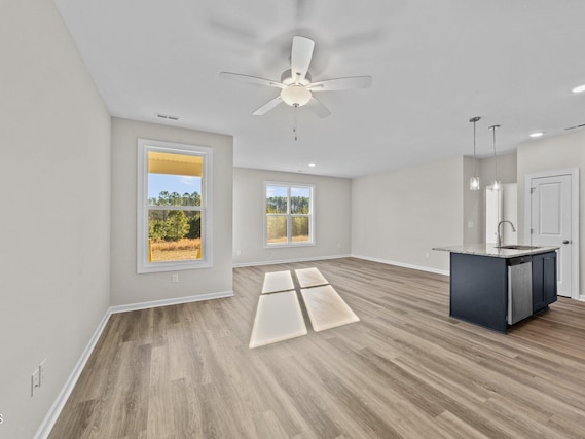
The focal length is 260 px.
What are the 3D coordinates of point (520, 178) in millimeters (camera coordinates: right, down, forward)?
(4243, -764, 4790)

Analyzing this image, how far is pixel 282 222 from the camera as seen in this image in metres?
7.86

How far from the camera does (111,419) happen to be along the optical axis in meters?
1.74

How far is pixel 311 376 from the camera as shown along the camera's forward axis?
2185 millimetres

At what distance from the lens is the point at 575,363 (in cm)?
233

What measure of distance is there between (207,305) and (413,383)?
2944mm

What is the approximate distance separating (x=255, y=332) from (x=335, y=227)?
19.8 feet

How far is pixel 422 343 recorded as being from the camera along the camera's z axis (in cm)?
273

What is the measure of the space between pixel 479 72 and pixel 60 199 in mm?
3700

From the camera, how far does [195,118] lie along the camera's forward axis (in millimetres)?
3711

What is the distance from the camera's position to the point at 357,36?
79.1 inches

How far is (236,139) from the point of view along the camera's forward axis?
15.3 ft

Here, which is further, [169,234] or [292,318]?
[169,234]

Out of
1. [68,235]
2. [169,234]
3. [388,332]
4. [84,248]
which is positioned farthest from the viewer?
[169,234]

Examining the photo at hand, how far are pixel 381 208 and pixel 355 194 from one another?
1.29 meters

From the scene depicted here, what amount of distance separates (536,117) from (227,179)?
15.0 feet

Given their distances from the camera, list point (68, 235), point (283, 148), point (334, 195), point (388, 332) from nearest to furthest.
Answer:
1. point (68, 235)
2. point (388, 332)
3. point (283, 148)
4. point (334, 195)

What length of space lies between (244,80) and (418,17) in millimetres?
1340

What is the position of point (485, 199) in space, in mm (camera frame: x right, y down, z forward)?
(4491, -454, 6003)

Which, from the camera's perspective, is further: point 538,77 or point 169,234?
point 169,234

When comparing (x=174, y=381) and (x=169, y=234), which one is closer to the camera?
(x=174, y=381)

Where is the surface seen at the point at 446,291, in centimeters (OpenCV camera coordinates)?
(276, 128, 464)

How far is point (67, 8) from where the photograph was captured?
1813mm
